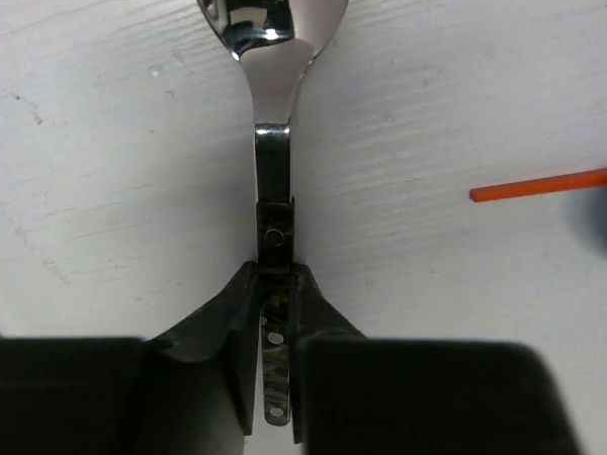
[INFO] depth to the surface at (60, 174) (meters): 0.13
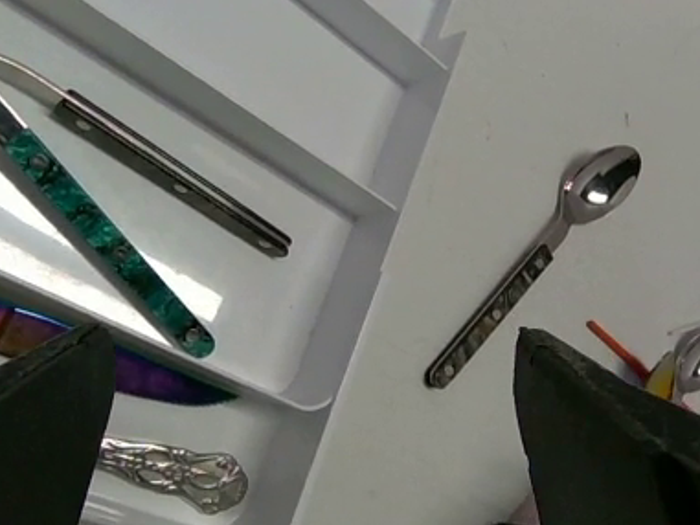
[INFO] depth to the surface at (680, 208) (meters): 0.54
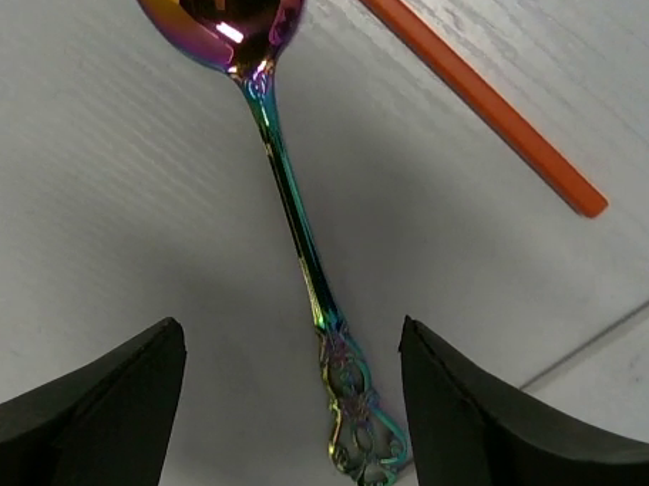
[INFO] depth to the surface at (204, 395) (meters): 0.18
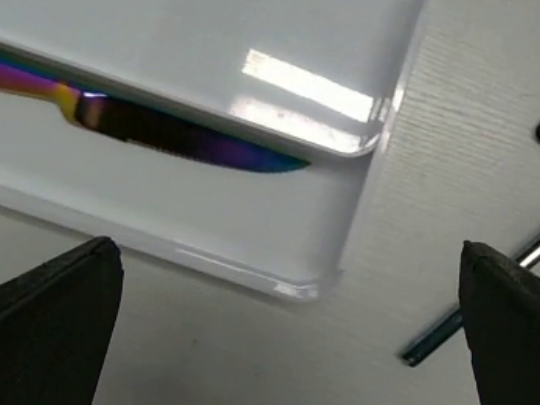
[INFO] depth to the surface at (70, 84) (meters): 0.29
